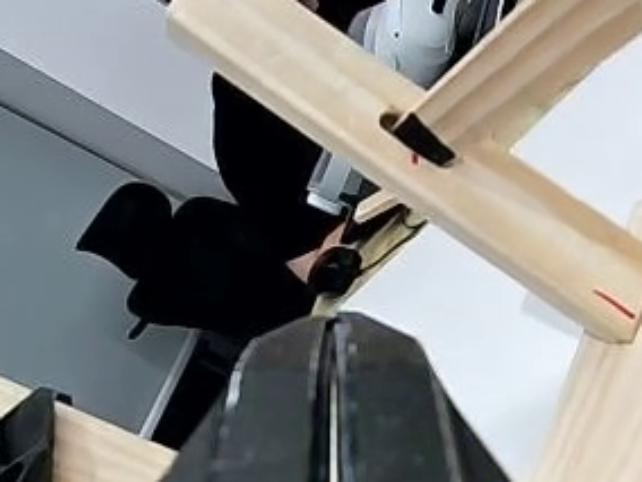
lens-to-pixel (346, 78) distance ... 262 mm.
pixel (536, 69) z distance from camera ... 212 mm.
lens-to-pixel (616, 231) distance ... 258 mm.
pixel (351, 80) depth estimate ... 262 mm.
